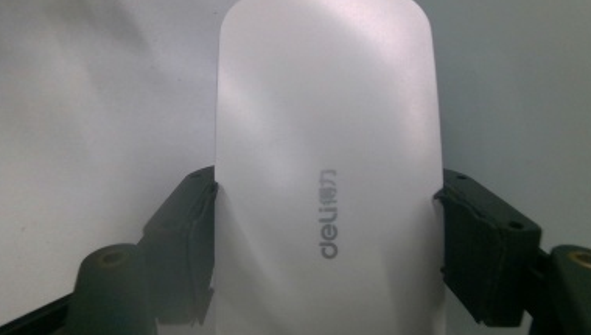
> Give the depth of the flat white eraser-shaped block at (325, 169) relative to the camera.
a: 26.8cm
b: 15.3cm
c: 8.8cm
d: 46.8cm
c: 8.8cm
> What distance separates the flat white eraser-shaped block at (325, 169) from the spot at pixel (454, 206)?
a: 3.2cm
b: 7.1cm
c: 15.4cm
a: 3.2cm
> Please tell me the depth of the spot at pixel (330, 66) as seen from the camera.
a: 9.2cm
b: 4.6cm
a: 9.2cm
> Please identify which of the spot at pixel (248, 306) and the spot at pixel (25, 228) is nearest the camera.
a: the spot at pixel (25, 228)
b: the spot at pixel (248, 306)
b: the spot at pixel (248, 306)
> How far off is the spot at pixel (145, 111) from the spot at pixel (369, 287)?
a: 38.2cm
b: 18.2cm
b: 18.2cm
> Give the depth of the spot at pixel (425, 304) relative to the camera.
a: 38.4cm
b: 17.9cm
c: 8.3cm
c: 8.3cm
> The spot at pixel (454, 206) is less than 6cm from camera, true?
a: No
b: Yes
a: No
